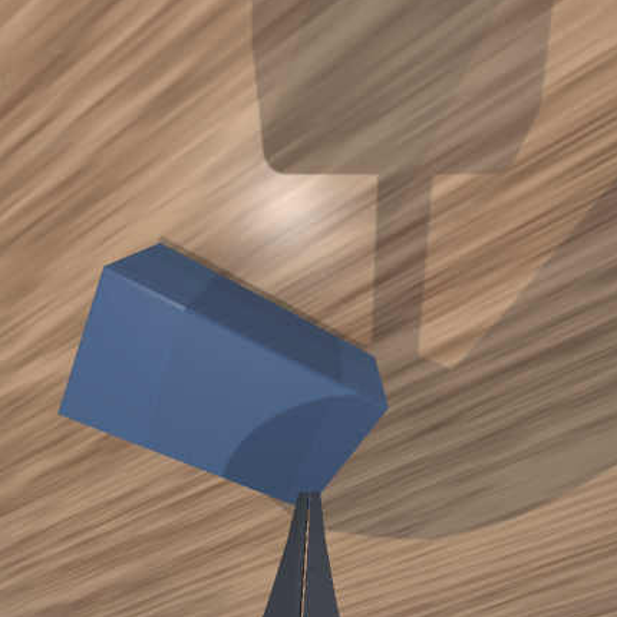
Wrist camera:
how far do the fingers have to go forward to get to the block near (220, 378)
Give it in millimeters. Roughly 15 mm ahead of the tips.
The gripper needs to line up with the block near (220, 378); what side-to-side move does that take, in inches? It's 1.2 in left.
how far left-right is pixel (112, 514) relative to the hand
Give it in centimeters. About 12.1 cm left.
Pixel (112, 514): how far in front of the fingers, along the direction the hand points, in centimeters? I'd say 4.9 cm.
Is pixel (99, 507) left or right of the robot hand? Left.
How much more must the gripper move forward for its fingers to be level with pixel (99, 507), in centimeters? Roughly 5.0 cm ahead of the tips.
